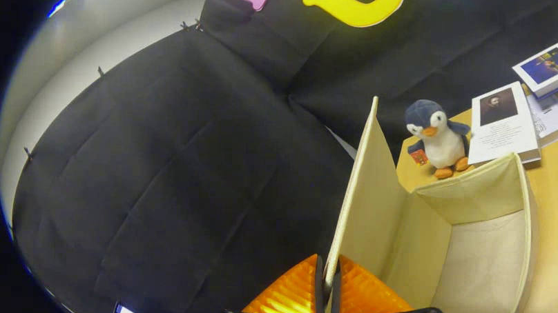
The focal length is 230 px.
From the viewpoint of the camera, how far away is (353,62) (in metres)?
0.783

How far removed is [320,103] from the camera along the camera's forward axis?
105.3 centimetres

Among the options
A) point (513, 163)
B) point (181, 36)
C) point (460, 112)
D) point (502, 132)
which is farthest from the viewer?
point (181, 36)

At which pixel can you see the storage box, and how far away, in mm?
(486, 256), 223 mm

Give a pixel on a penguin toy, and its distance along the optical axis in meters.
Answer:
[439,138], 0.432 meters

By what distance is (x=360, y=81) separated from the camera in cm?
82.9

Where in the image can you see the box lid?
[361, 200]

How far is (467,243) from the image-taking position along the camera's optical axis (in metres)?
0.276

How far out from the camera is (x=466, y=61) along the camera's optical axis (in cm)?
49.3

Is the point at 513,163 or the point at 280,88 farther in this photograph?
the point at 280,88

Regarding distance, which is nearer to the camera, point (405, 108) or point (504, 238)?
point (504, 238)

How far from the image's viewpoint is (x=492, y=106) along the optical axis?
36.7 cm

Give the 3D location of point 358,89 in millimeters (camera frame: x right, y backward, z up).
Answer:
(320, -869, 326)

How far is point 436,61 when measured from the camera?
571 mm

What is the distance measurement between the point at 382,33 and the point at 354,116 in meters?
0.477

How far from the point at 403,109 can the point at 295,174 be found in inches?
21.82

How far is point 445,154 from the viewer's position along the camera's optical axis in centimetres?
44.0

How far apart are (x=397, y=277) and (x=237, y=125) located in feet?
2.775

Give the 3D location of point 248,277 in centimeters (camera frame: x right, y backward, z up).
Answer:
(-13.6, -73.2, -50.9)

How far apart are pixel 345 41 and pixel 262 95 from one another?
46.7 cm
